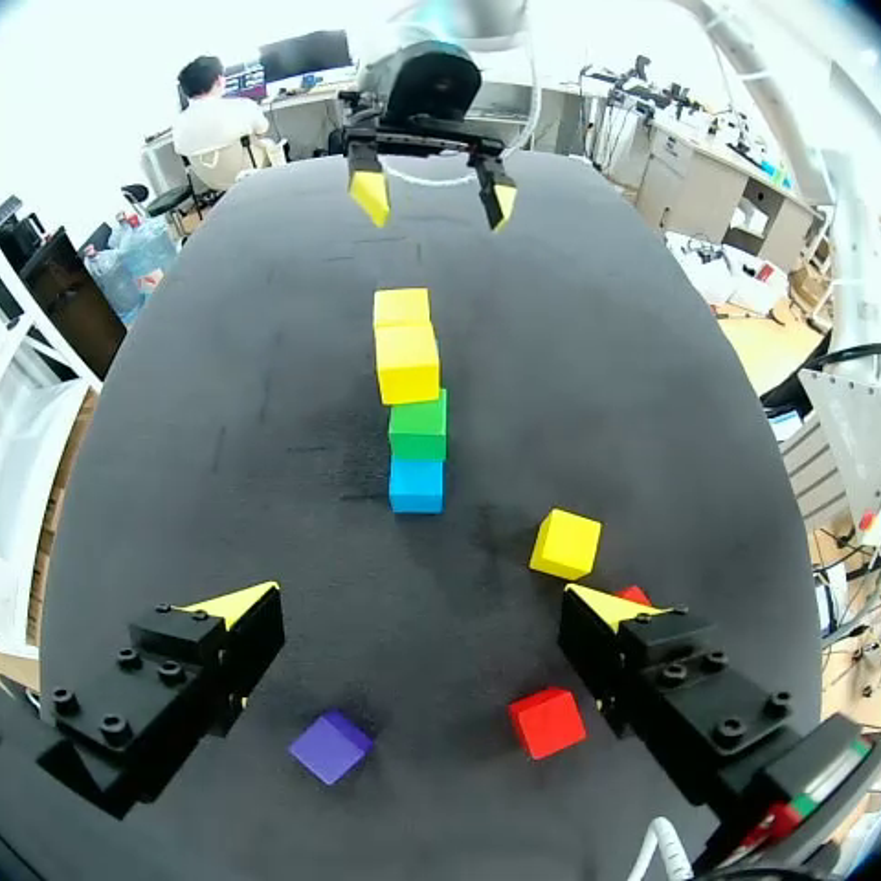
### If the image were flipped vertically, which would be further left, the yellow cube at (x=568, y=536) or the purple cube at (x=334, y=744)?
The purple cube

### If you cut the photo vertically between the purple cube at (x=334, y=744) and the yellow cube at (x=568, y=536), would the yellow cube at (x=568, y=536) be on the left-hand piece?
No

### If pixel rows were numbered from the bottom of the photo upward, which of the red cube at (x=546, y=716) or the yellow cube at (x=568, y=536) would sit on a lower-numbered row?
The red cube

